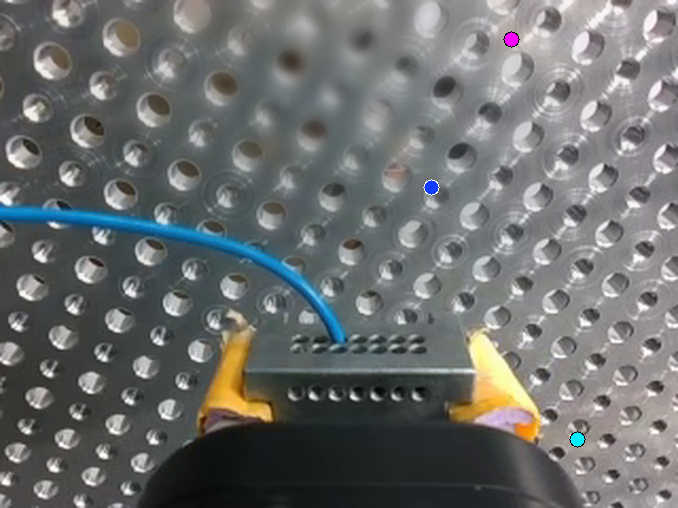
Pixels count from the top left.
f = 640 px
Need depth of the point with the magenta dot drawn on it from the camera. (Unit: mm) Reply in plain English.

The distance between the lens and the point with the magenta dot drawn on it is 177 mm.

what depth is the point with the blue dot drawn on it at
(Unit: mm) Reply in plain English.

The range from the camera to the point with the blue dot drawn on it is 195 mm.

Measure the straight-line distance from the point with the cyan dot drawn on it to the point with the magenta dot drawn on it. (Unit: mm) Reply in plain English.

The real-world distance between the point with the cyan dot drawn on it and the point with the magenta dot drawn on it is approximately 154 mm.

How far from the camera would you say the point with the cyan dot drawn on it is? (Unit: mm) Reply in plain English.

The distance from the camera to the point with the cyan dot drawn on it comes out to 245 mm.

